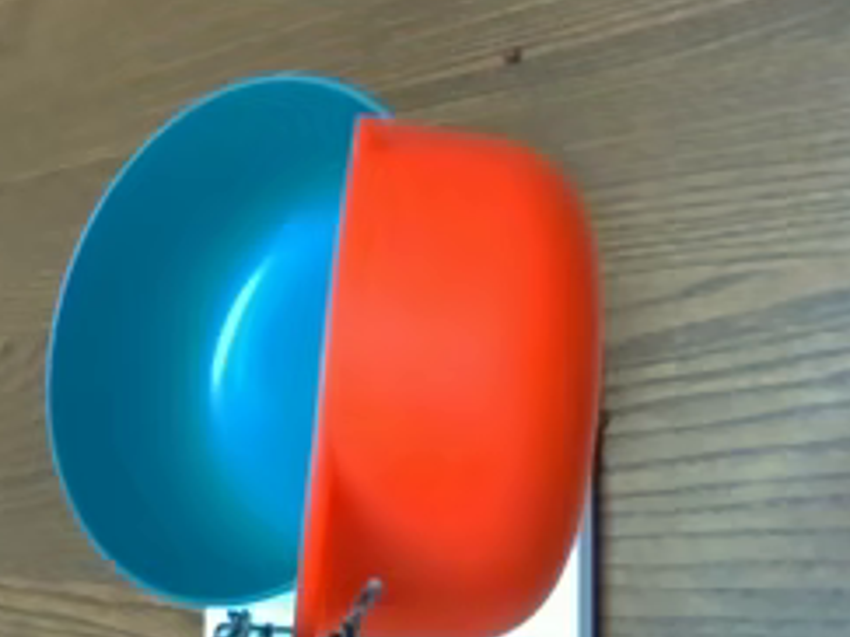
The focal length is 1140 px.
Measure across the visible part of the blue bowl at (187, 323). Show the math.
Real size ≈ 16.4 cm
Edges: (148, 588), (243, 83)
Size in pixels = sqrt((243 - 148)^2 + (588 - 83)^2) = 514 px
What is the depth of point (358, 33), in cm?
49.2
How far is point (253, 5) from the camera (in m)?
0.54
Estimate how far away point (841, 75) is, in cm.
36.2
